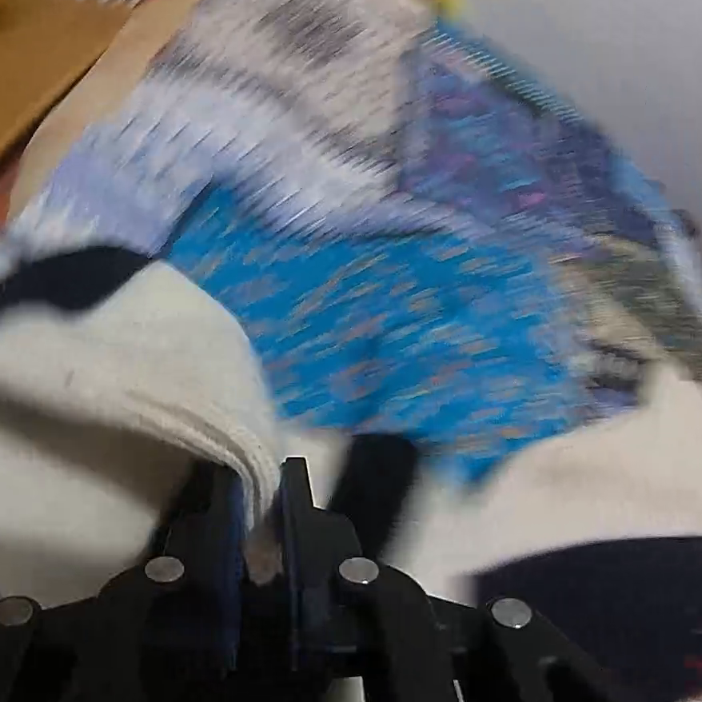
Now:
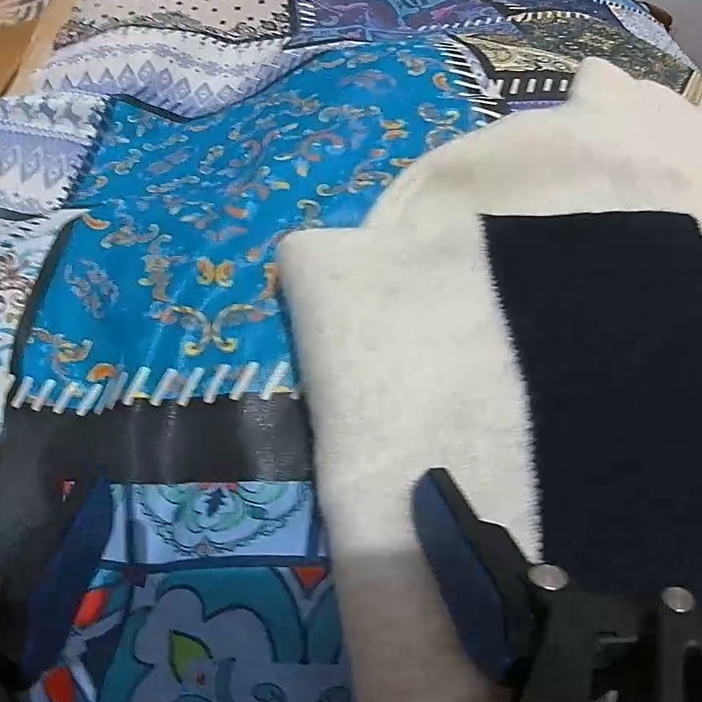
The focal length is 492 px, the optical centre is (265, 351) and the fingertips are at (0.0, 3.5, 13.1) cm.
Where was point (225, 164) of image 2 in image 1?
[325, 329]
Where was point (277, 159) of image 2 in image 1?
[394, 374]
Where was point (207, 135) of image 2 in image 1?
[298, 269]
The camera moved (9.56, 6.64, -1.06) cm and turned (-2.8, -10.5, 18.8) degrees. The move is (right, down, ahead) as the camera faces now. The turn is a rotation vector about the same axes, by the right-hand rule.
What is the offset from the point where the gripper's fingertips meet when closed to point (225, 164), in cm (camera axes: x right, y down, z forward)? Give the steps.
In image 1: (325, 329)
Lens distortion: small
Corrected for the turn = (325, 329) rotated by (2.8, 10.5, -18.8) degrees = (404, 270)
Disparity in x = 404 − 225 = 179 px
Pixels from centre = 404 − 265 = 139 px
Depth = (focal length × move right − pixels from centre × move ahead) / disparity = (492 × 9.56 − 139 × (-1.06)) / 179 = (4703.52 − (-147.34)) / 179 = 4850.86 / 179 = 27.1 cm
Right of the camera ≈ -2.3 cm
Down from the camera ≈ -10.9 cm
Offset = (right, down, depth) − fingertips = (-2.3, -10.9, 27.1) − (0.0, 3.5, 13.1) = (-2.3, -14.4, 14.0) cm
Would closing now pinch that exact spot? no
